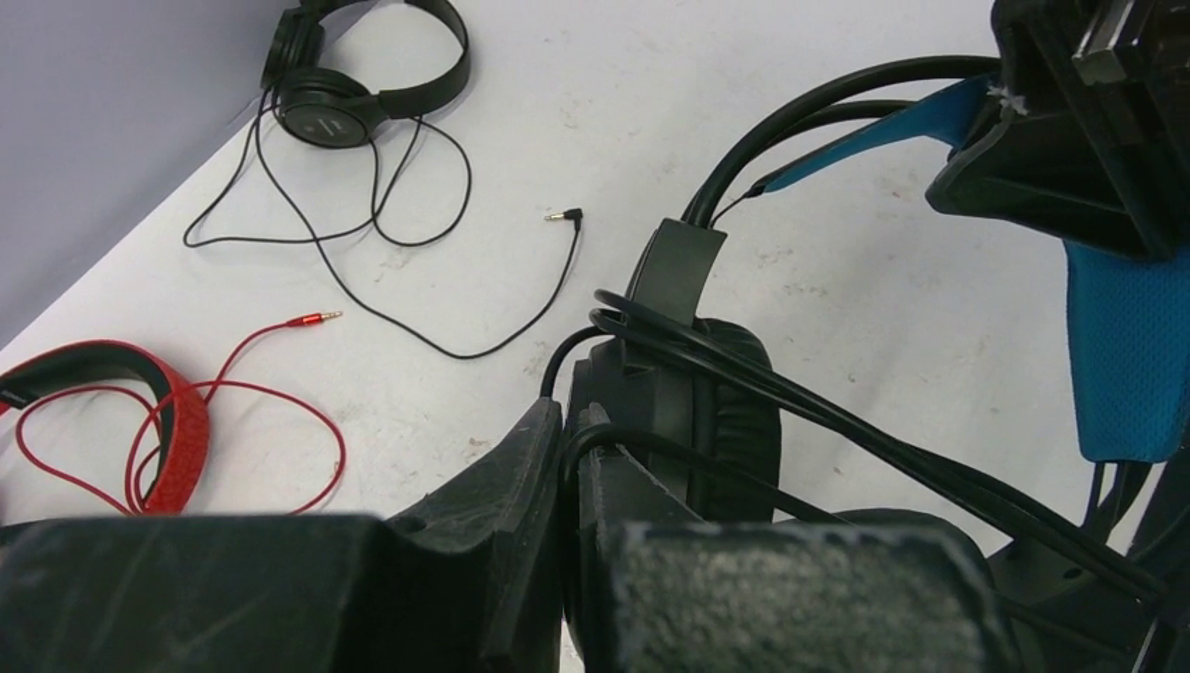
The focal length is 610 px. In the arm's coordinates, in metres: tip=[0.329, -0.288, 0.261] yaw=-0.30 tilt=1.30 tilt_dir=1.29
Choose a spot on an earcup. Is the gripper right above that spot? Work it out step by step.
Earcup: at (737, 419)
Going straight down, the gripper lands at: (617, 530)
Offset right in the picture ~ 0.044 m
Offset up in the picture ~ 0.006 m
Picture right, in the arm's axes = (cos(yaw), sin(yaw)) = (cos(-0.30), sin(-0.30)) = (0.955, -0.296)
Picture up, in the arm's axes = (-sin(yaw), cos(yaw)) = (0.296, 0.955)
Move = offset right * picture right + offset up * picture up = 0.044 * (0.955, -0.296) + 0.006 * (0.296, 0.955) = (0.044, -0.007) m
Goal = tip + move = (0.329, -0.288) + (0.044, -0.007) = (0.373, -0.295) m
Length of the move = sqrt(0.044**2 + (-0.007)**2) = 0.045 m
Lined up (within 0.02 m)? 0.045 >= 0.02, so no
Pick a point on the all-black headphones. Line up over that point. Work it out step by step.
All-black headphones: at (333, 112)
Going straight down, the gripper lands at: (617, 530)
Offset right in the picture ~ -0.209 m
Offset up in the picture ~ 0.294 m
Picture right, in the arm's axes = (cos(yaw), sin(yaw)) = (cos(-0.30), sin(-0.30)) = (0.955, -0.296)
Picture up, in the arm's axes = (-sin(yaw), cos(yaw)) = (0.296, 0.955)
Move = offset right * picture right + offset up * picture up = -0.209 * (0.955, -0.296) + 0.294 * (0.296, 0.955) = (-0.113, 0.343) m
Goal = tip + move = (0.329, -0.288) + (-0.113, 0.343) = (0.216, 0.055) m
Length of the move = sqrt((-0.113)**2 + 0.343**2) = 0.361 m
Already lined up (within 0.02 m)? 0.361 >= 0.02, so no
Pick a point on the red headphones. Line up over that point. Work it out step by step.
Red headphones: at (80, 363)
Going straight down, the gripper lands at: (617, 530)
Offset right in the picture ~ -0.369 m
Offset up in the picture ~ 0.105 m
Picture right, in the arm's axes = (cos(yaw), sin(yaw)) = (cos(-0.30), sin(-0.30)) = (0.955, -0.296)
Picture up, in the arm's axes = (-sin(yaw), cos(yaw)) = (0.296, 0.955)
Move = offset right * picture right + offset up * picture up = -0.369 * (0.955, -0.296) + 0.105 * (0.296, 0.955) = (-0.321, 0.209) m
Goal = tip + move = (0.329, -0.288) + (-0.321, 0.209) = (0.008, -0.079) m
Length of the move = sqrt((-0.321)**2 + 0.209**2) = 0.383 m
Already lined up (within 0.02 m)? 0.383 >= 0.02, so no
